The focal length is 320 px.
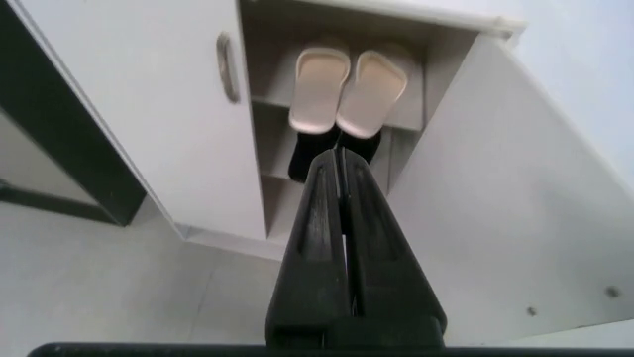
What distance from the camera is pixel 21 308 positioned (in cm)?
92.6

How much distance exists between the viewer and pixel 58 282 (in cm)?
96.2

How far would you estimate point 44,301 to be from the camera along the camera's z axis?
0.935 metres

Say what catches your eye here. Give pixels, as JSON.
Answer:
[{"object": "open door", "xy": [505, 198]}]
